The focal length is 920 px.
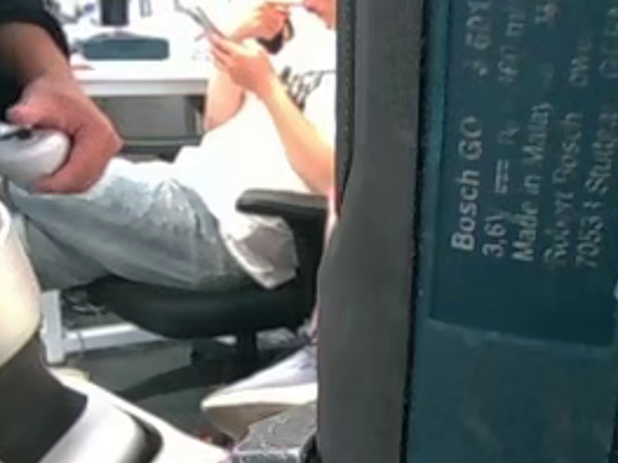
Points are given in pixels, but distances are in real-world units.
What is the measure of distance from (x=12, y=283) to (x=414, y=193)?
0.928 ft

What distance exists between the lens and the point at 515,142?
0.060m

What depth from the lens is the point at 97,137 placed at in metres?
0.770

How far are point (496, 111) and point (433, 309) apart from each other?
0.046 feet

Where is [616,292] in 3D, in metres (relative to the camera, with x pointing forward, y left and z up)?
(0.059, -0.020, -0.004)

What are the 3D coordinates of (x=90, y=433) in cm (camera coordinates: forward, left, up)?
(34.6, 7.7, -7.4)

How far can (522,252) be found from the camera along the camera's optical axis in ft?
0.200

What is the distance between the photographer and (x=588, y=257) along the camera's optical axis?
59 millimetres

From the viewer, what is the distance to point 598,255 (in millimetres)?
59

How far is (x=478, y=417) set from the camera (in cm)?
6.4

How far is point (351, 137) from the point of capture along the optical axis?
6.8cm

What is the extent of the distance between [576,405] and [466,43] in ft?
0.083

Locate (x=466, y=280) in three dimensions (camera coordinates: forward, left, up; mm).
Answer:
(63, -11, -3)

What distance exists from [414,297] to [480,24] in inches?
0.74

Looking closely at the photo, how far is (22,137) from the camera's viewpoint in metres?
0.742

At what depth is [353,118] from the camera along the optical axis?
0.067 m
